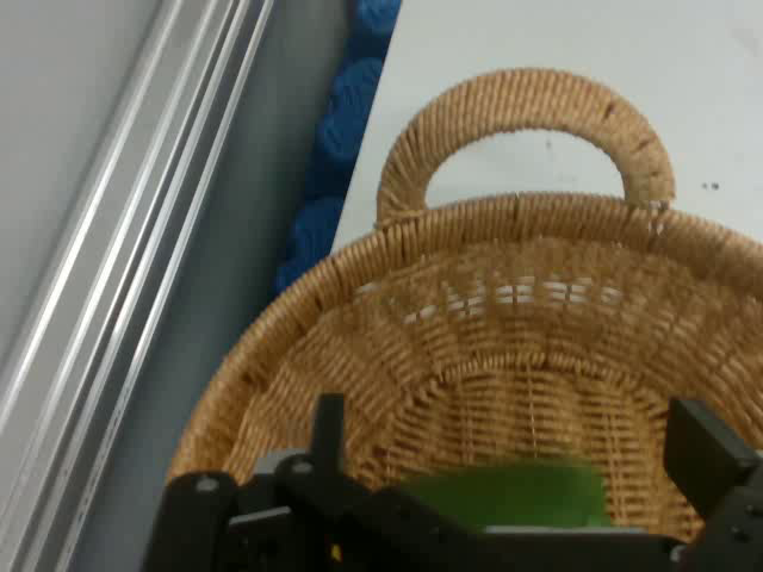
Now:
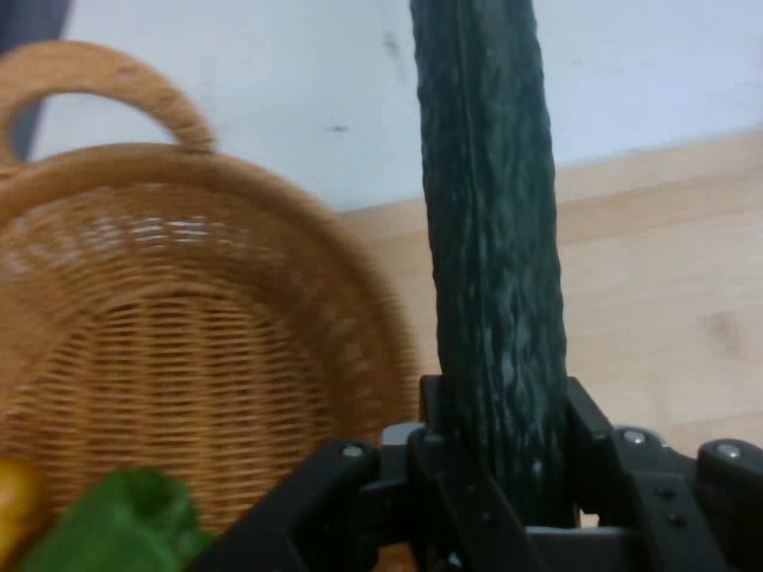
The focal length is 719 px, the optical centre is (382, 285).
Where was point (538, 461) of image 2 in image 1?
out of view
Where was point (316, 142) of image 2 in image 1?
[683, 201]
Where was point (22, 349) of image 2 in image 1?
[362, 414]
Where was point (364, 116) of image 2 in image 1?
[742, 174]
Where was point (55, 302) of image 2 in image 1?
[403, 362]
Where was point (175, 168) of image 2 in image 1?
[606, 224]
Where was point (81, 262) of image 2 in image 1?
[439, 321]
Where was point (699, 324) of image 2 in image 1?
out of view
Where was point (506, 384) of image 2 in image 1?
out of view
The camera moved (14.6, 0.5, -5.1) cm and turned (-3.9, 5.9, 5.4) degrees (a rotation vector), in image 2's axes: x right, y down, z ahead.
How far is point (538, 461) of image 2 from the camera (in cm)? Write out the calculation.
In image 1: out of view, so can't triangulate
Depth by eye ≈ 14.9 cm
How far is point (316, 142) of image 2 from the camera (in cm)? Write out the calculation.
In image 1: (683, 201)
Lens distortion: small
With the camera's turn undone = (683, 201) rotated by (3.9, -5.9, -5.4) degrees = (591, 131)
Disparity in x = 591 - 316 = 275 px
Pixels from centre = 591 - 382 = 209 px
Depth = (focal length * move right - pixels from centre * move ahead) / disparity = (719 * 14.6 - 209 * (-5.1)) / 275 = (10497.4 - (-1065.9)) / 275 = 11563.3 / 275 = 42.0 cm
